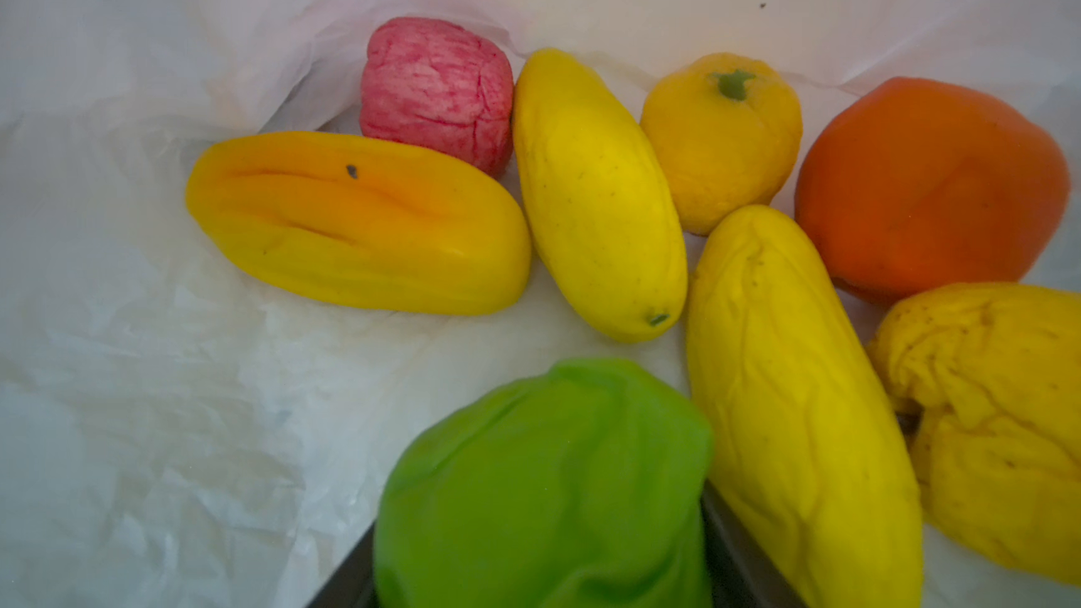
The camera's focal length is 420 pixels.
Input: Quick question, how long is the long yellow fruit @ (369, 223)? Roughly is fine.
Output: 12cm.
